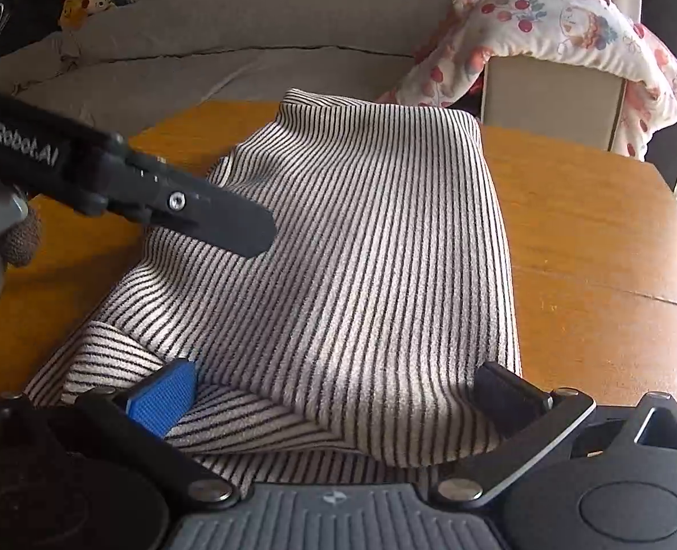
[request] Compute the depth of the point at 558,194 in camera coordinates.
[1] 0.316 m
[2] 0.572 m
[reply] [1] 0.316 m
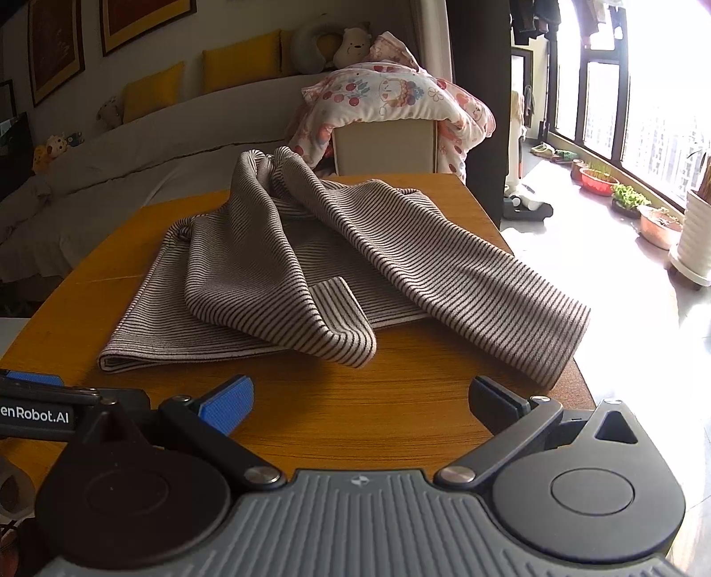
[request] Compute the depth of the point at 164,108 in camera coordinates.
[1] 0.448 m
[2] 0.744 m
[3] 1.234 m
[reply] [3] 1.234 m
